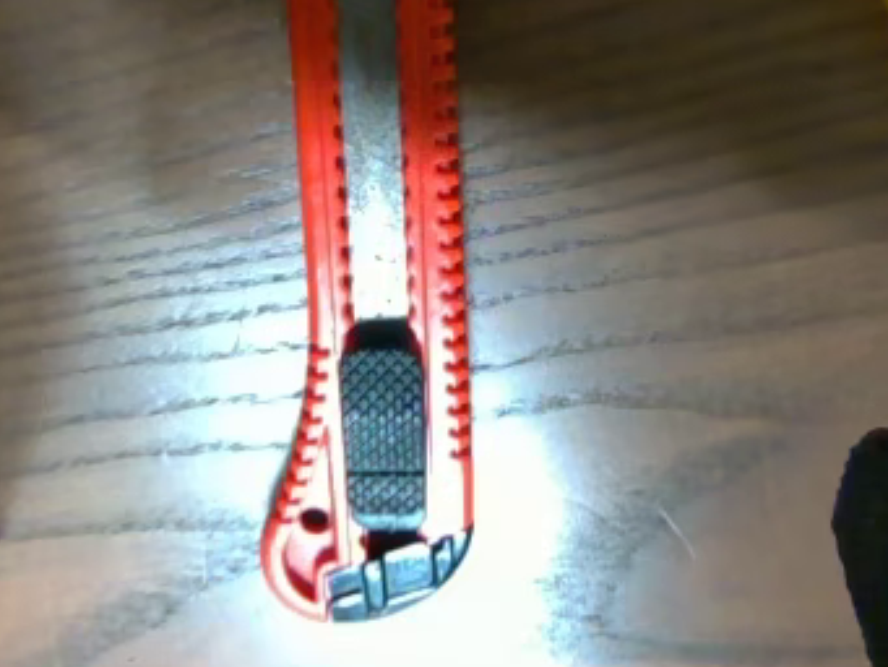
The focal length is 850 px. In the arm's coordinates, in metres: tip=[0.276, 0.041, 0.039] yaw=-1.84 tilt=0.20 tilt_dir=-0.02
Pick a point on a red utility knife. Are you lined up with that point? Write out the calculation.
Red utility knife: pixel (371, 514)
Going straight down, the gripper lands at: (381, 370)
Gap right in the picture ~ -0.001 m
Gap up in the picture ~ -0.028 m
Picture right, in the arm's axes = (cos(yaw), sin(yaw)) = (cos(-1.84), sin(-1.84)) = (-0.266, -0.964)
Picture up, in the arm's axes = (-sin(yaw), cos(yaw)) = (0.964, -0.266)
Move = gap right * picture right + gap up * picture up = -0.001 * (-0.266, -0.964) + (-0.028) * (0.964, -0.266) = (-0.027, 0.008) m
Target = tip + move = (0.276, 0.041) + (-0.027, 0.008) = (0.249, 0.049) m
Distance to move = sqrt((-0.027)**2 + 0.008**2) = 0.028 m
Lined up (within 0.02 m)? 0.028 >= 0.02, so no
